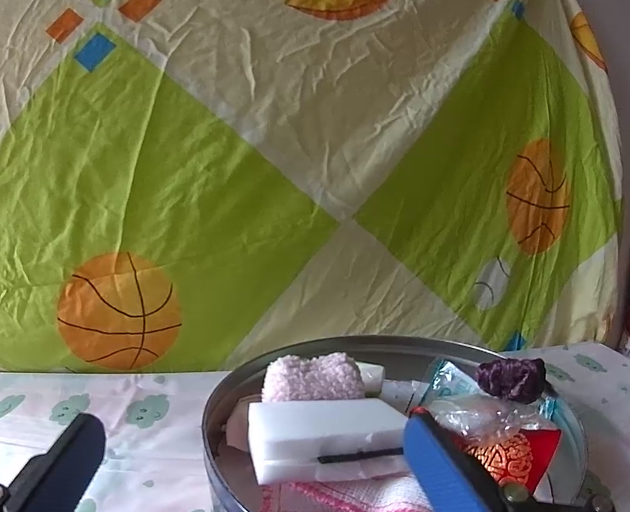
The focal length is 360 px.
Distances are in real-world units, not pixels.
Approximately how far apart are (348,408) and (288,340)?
237mm

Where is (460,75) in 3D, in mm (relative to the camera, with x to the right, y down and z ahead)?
(184, -224, 376)

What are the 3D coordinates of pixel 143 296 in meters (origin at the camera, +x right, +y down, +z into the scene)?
(-0.177, 0.039, 0.342)

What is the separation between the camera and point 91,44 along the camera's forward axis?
285mm

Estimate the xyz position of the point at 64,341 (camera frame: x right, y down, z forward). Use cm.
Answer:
(-28.7, 9.1, 33.2)

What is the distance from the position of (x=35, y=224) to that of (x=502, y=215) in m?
0.559

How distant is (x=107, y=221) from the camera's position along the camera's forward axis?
0.316 m

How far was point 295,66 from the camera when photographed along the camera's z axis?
337mm

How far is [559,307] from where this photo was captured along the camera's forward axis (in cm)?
46.8

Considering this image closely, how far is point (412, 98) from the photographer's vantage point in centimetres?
37.2

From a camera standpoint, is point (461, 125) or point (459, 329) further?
point (459, 329)

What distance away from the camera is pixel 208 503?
19.3 centimetres

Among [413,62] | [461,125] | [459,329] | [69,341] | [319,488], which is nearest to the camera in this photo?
[319,488]

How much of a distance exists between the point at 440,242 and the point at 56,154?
0.446 meters

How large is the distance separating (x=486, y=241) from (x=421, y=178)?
4.97 inches

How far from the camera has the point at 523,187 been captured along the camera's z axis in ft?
1.407

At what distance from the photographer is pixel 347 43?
1.132 ft

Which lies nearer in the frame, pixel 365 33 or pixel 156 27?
pixel 156 27

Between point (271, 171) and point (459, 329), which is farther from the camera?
point (459, 329)

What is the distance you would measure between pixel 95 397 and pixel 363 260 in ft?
1.125

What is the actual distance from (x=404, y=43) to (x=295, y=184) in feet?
0.724

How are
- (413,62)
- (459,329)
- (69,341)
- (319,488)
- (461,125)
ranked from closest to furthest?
(319,488) < (69,341) < (413,62) < (461,125) < (459,329)

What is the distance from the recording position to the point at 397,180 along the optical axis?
388mm
